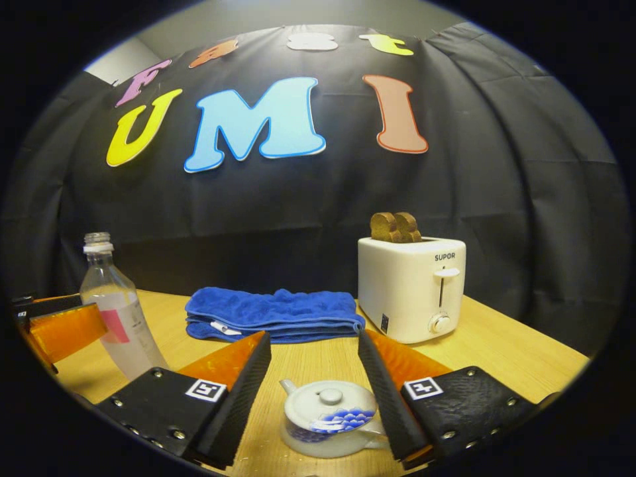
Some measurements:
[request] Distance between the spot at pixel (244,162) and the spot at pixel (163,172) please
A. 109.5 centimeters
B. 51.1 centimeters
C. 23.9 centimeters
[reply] C
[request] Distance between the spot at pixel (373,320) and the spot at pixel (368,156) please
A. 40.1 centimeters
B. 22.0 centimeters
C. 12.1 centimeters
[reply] A
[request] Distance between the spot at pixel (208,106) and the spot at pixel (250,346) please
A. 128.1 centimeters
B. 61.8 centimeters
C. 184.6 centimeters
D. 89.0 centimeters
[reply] B
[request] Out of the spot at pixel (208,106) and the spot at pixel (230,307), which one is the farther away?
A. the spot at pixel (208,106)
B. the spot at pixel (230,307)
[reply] A
